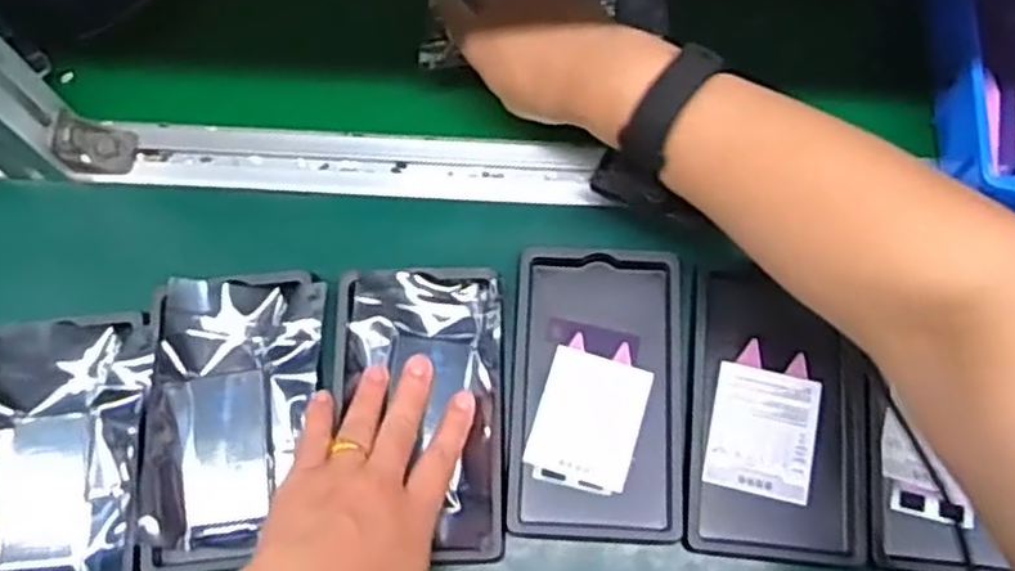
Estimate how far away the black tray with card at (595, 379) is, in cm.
48.5
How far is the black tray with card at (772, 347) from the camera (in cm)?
47.7
